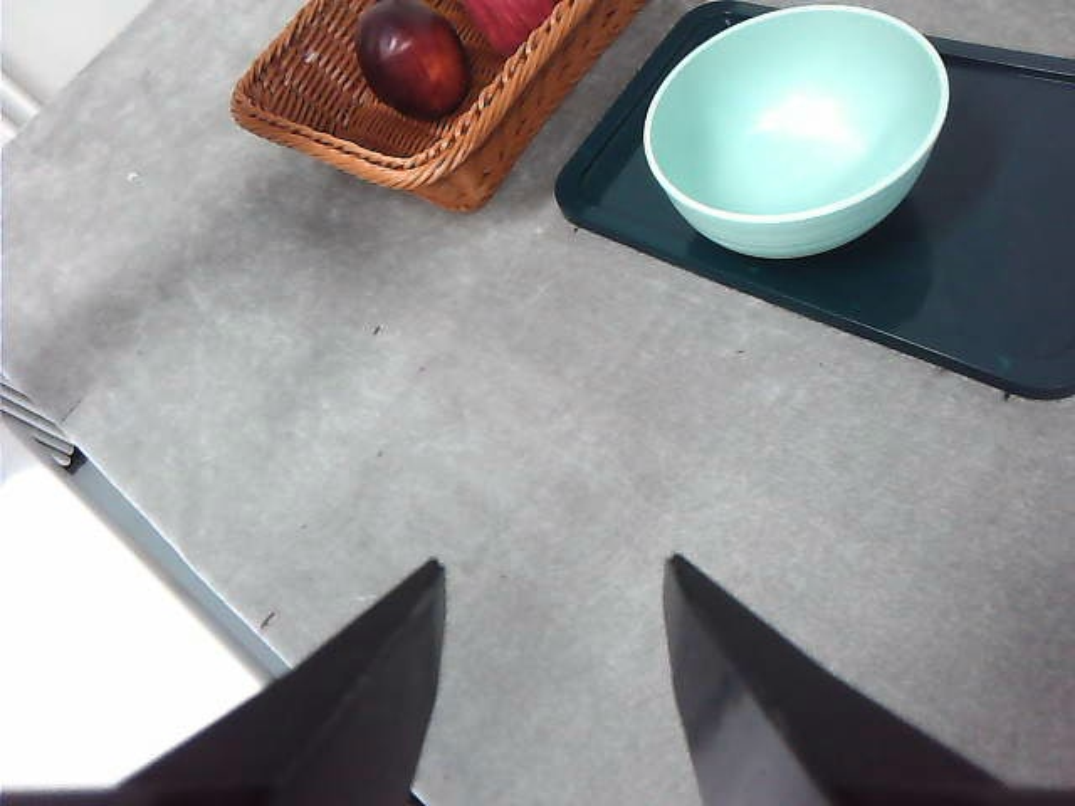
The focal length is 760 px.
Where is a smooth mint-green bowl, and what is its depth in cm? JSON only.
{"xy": [790, 126], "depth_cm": 37.0}
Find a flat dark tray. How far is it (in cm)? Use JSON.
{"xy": [990, 284], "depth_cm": 30.9}
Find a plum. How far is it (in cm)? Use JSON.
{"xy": [412, 56], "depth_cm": 42.7}
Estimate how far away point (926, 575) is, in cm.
27.2
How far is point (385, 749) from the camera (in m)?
0.092
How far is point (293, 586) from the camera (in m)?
0.358
